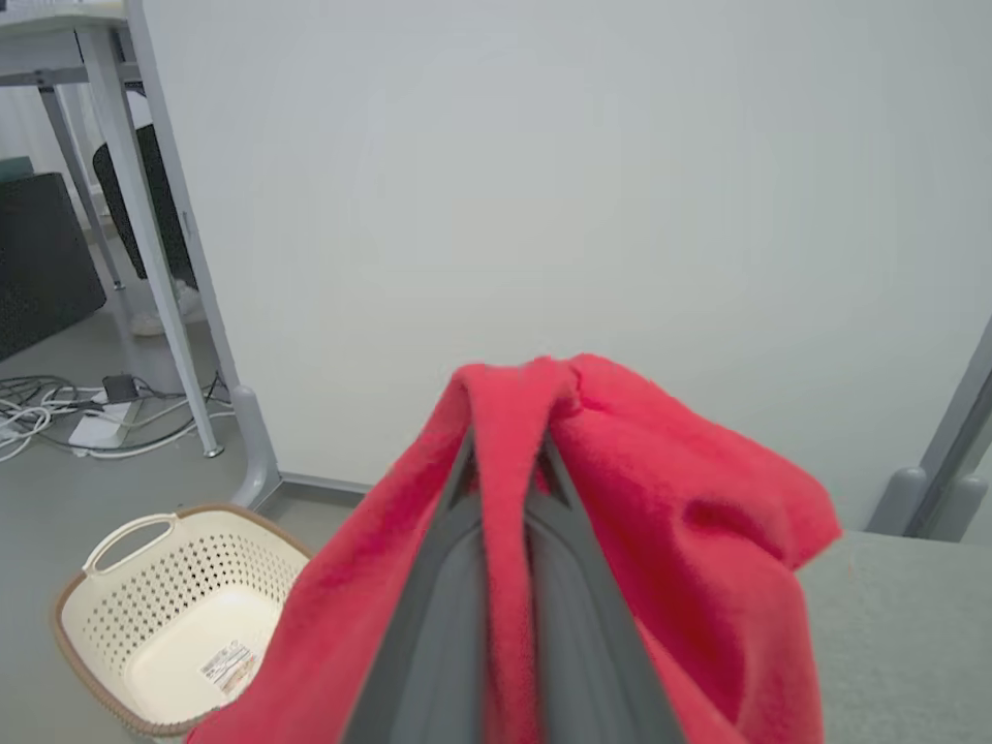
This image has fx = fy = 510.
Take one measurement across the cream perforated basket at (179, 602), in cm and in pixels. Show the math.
Physical size ≈ 26.8 cm
Opposite edges: (107, 708), (244, 510)
Size in pixels = sqrt((244 - 107)^2 + (708 - 510)^2) = 241 px
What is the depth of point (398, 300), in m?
0.681
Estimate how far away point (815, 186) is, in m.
0.517
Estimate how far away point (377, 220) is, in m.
0.633
